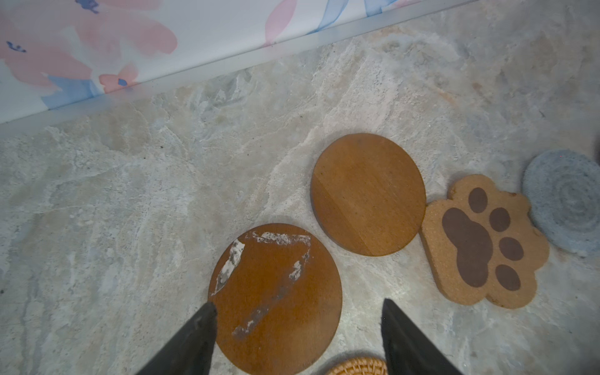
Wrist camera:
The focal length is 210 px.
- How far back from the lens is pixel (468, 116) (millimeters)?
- 234 mm
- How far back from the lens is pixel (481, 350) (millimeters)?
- 186 mm
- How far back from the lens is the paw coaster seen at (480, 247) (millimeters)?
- 198 mm
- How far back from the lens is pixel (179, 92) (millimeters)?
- 213 mm
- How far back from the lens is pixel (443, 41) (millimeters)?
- 253 mm
